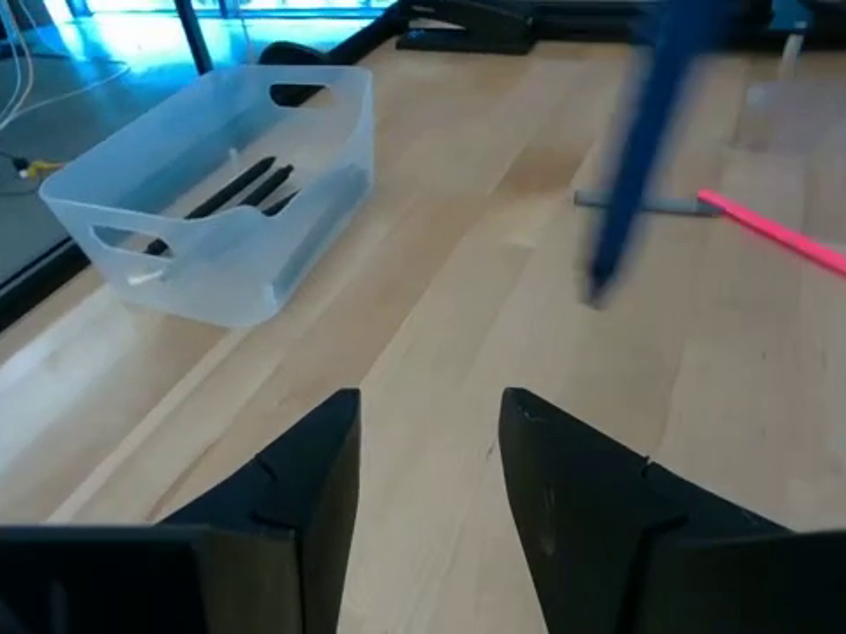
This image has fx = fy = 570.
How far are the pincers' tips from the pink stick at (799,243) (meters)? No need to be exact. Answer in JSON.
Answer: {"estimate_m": 0.32}
